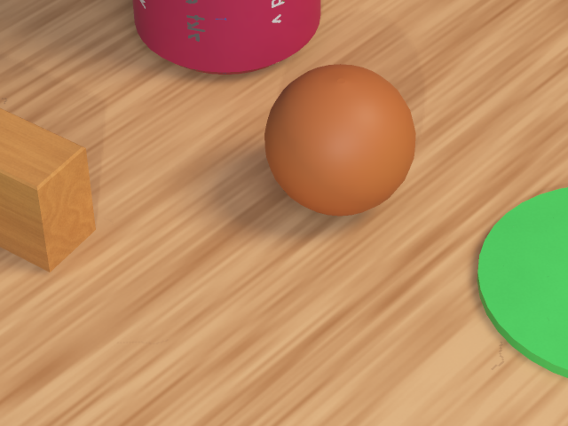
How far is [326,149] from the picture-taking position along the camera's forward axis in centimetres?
56.5

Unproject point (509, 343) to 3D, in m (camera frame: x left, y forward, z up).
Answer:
(-0.077, 0.556, -0.044)

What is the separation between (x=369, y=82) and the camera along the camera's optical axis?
0.575 m

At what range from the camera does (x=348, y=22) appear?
68.7 cm

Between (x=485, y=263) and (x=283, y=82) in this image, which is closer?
(x=485, y=263)

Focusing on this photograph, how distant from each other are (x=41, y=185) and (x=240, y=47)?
12.5 centimetres

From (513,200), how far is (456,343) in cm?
7.6

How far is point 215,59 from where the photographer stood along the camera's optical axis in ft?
2.131

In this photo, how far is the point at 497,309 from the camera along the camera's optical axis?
56.2cm

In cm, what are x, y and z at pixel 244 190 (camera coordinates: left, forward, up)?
(1.5, 61.2, 0.8)

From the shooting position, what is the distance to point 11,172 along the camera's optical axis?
1.834ft

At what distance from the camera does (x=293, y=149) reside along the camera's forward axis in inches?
22.45

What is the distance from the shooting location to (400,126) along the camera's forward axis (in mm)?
573

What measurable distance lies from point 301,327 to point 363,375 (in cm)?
3.0

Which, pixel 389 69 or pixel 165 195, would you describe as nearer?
pixel 165 195

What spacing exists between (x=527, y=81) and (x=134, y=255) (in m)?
0.180
